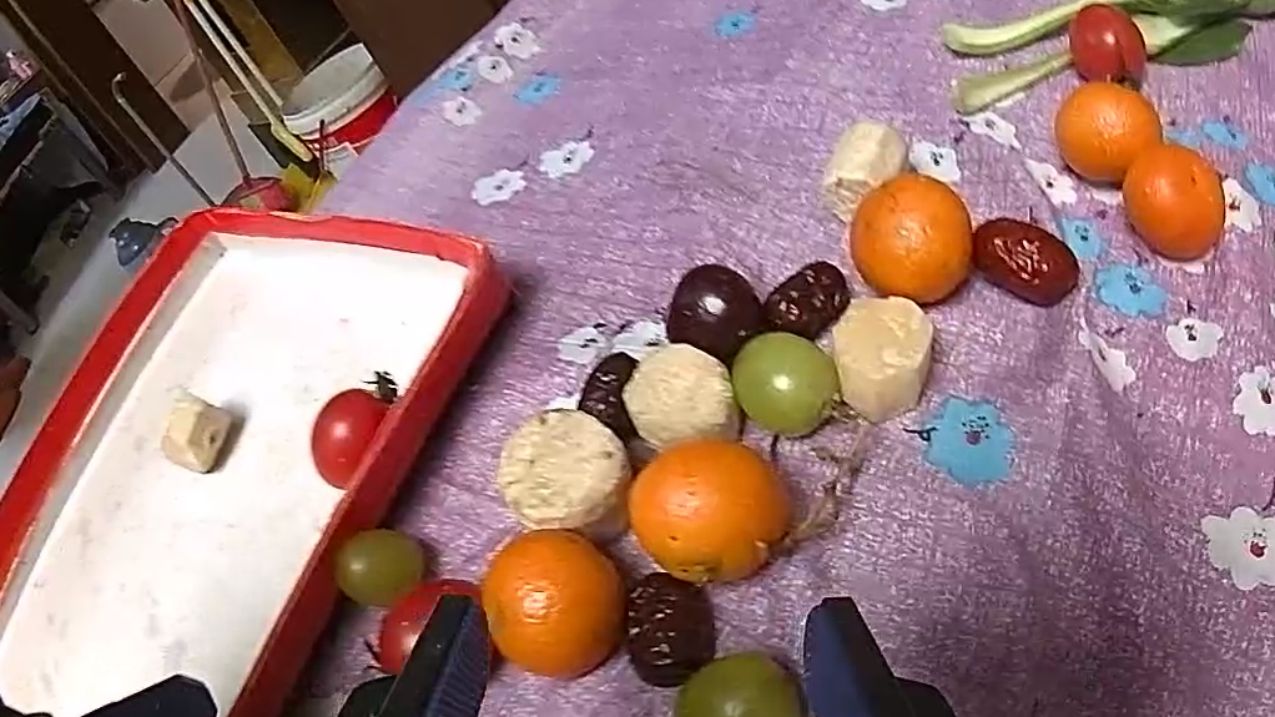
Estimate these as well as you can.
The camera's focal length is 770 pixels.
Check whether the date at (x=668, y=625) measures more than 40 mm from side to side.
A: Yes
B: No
B
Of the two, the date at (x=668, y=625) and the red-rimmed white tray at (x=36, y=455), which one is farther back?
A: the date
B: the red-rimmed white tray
B
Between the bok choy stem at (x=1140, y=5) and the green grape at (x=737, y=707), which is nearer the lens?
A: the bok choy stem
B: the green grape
B
